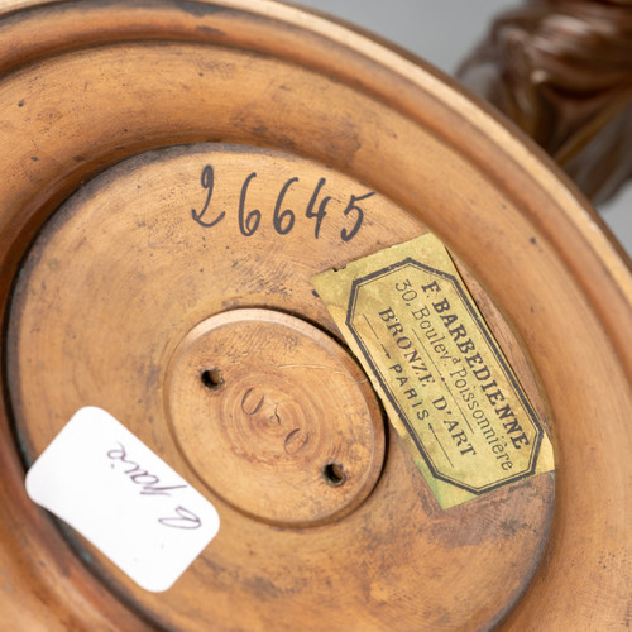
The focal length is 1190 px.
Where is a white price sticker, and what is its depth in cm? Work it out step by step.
Pixel: (123, 498)
Opposite edges: (54, 440), (194, 559)
Apparent size = √((194 − 54)² + (559 − 440)²) = 184 px
True size ≈ 2.9 cm
Distance from the camera = focal length × true size ÷ apparent size = 1190 × 2.9 ÷ 184 = 18.8 cm
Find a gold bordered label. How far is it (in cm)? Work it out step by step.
Pixel: (437, 370)
Opposite edges: (367, 257), (506, 484)
Apparent size = √((506 − 367)² + (484 − 257)²) = 266 px
True size ≈ 3.5 cm
Distance from the camera = focal length × true size ÷ apparent size = 1190 × 3.5 ÷ 266 = 15.7 cm
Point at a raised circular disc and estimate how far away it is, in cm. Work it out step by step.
Pixel: (274, 416)
Opposite edges: (188, 335), (363, 499)
Apparent size = √((363 − 188)² + (499 − 335)²) = 240 px
True size ≈ 3.4 cm
Distance from the camera = focal length × true size ÷ apparent size = 1190 × 3.4 ÷ 240 = 16.9 cm
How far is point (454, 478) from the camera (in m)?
0.162
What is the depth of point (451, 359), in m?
0.157
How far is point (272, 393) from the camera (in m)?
0.169
